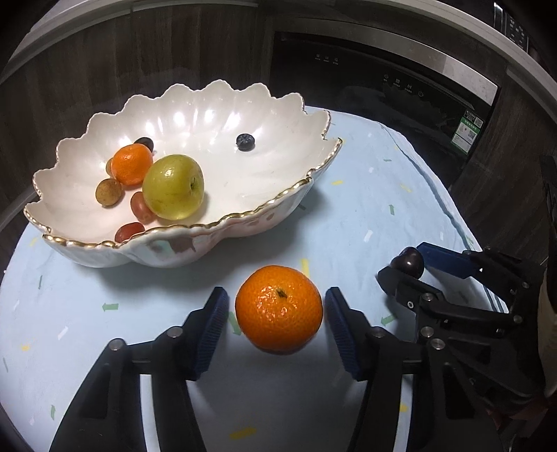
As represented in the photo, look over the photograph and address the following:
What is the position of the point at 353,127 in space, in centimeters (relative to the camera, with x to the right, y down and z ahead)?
(13.4, -18.6, 31.2)

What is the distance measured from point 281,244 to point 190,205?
0.071 metres

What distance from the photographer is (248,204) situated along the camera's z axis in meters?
0.165

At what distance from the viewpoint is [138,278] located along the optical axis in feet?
0.414

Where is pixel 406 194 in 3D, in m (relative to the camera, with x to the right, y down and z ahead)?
(0.153, -0.049, 0.211)

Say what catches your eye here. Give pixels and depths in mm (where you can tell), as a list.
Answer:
- white scalloped bowl (243, 213)
- mandarin orange (278, 309): 92 mm
- light blue cloth (348, 216): 181 mm
- blueberry (245, 141): 218 mm
- green apple (172, 186): 124 mm

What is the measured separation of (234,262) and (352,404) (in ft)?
0.394

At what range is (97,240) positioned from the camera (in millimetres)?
117

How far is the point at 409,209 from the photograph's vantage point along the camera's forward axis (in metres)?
0.195

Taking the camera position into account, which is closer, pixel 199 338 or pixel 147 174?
pixel 199 338

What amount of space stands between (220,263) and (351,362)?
104 mm

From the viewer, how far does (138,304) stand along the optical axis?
0.115 meters

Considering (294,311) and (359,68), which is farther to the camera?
(359,68)

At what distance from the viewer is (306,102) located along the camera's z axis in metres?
0.506

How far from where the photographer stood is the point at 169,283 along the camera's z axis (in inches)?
5.05

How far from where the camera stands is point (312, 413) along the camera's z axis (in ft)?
0.281

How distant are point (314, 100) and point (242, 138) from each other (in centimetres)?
40.1

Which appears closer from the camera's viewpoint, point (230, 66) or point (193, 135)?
point (193, 135)
